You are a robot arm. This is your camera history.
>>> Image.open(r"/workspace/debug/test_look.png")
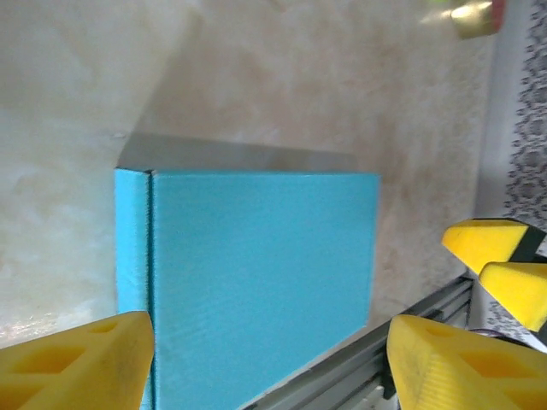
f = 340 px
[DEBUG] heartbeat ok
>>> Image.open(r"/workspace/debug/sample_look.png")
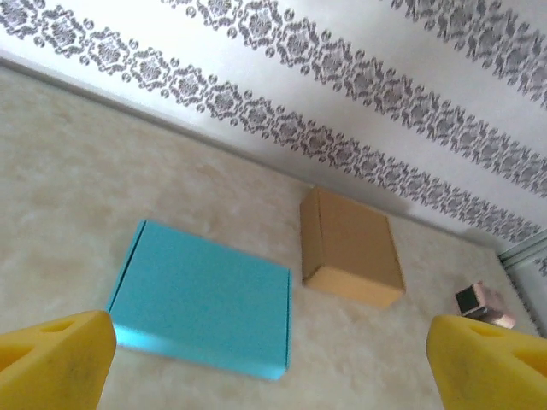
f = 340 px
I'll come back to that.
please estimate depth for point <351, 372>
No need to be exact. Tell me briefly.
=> Estimated at 43 cm.
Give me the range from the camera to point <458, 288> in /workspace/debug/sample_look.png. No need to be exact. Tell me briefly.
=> Maybe 66 cm.
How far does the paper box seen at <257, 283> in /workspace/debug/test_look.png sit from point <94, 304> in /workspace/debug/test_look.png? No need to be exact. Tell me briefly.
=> About 8 cm apart.
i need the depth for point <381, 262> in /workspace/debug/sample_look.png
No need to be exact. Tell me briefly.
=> 51 cm, roughly.
